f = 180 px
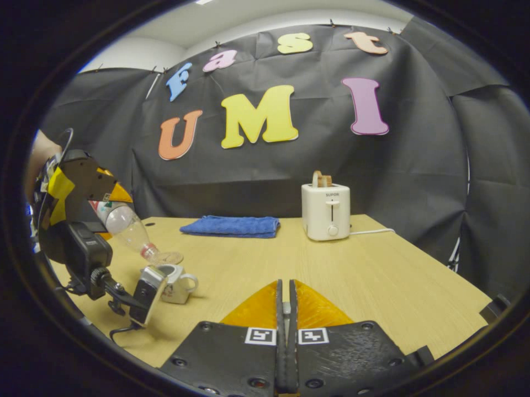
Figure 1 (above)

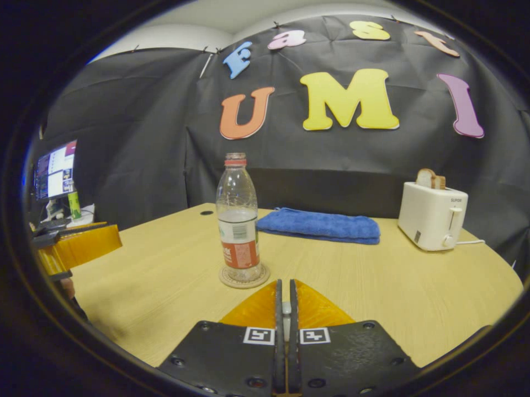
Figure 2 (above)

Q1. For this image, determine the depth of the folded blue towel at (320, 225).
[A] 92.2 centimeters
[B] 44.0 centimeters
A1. B

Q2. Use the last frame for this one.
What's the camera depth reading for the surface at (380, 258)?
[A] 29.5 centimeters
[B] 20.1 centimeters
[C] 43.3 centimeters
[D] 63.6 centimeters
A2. A

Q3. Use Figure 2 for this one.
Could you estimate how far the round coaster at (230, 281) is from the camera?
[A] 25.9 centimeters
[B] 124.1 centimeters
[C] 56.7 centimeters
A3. A

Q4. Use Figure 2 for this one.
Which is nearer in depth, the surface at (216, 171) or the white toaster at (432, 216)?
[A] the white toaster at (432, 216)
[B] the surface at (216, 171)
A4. A

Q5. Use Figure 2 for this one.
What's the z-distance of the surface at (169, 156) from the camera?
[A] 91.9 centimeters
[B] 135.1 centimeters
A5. A

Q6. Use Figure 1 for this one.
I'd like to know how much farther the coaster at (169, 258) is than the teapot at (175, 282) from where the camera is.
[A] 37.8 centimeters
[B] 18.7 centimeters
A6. B

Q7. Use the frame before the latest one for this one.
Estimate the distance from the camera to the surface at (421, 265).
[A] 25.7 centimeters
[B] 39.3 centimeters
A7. A

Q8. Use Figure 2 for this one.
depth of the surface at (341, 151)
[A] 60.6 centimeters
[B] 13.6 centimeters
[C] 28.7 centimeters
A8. A

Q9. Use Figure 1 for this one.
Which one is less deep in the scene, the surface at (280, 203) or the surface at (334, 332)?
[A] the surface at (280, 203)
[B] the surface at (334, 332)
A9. B

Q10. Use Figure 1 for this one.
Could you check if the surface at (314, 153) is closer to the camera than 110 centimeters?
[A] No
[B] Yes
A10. B

